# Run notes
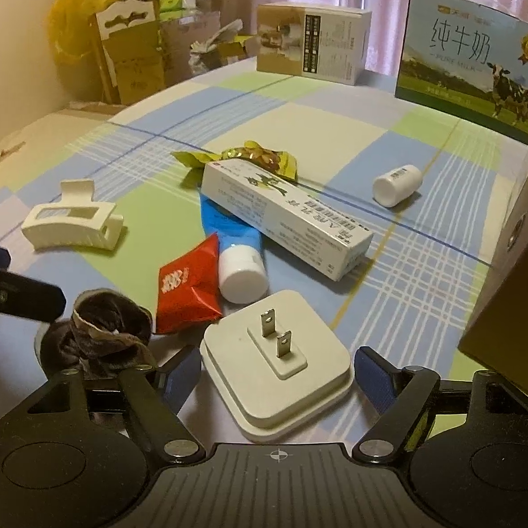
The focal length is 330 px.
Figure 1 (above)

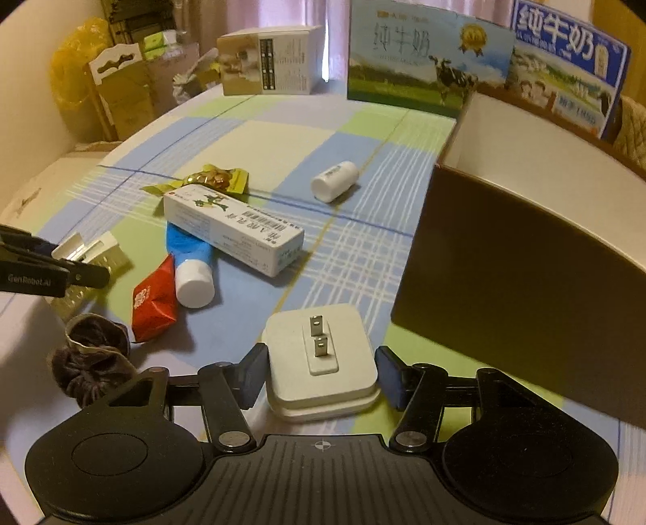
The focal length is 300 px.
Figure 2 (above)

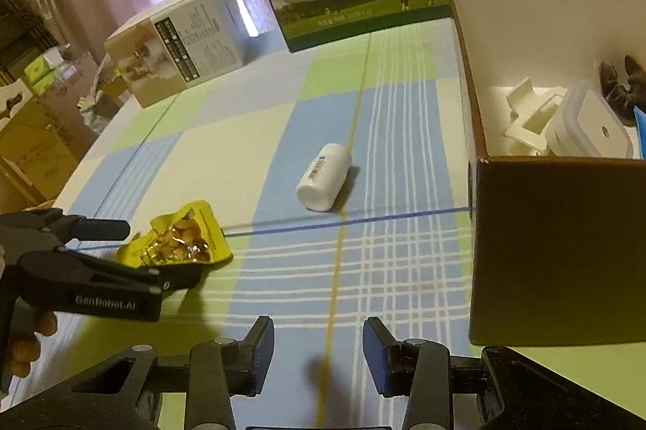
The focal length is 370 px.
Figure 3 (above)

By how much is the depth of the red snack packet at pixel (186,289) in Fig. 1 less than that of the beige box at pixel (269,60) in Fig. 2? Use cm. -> 26.9 centimeters
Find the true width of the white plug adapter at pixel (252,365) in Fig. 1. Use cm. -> approximately 5.5 centimeters
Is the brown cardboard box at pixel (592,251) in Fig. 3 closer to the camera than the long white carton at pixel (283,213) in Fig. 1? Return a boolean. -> true
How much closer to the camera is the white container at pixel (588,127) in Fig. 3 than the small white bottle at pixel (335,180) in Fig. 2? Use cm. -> 9.8 centimeters
